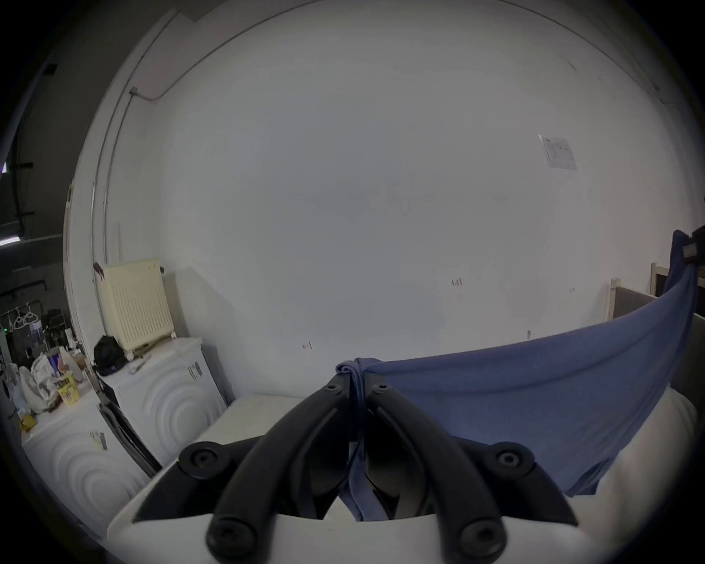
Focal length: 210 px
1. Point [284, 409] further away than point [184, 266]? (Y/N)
N
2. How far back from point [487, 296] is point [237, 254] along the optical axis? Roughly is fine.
Approx. 7 in
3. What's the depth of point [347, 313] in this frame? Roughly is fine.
Approx. 32 in
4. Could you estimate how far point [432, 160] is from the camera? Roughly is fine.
Approx. 26 in
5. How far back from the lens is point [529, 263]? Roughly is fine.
Approx. 25 in
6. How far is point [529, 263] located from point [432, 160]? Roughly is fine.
Approx. 22 in
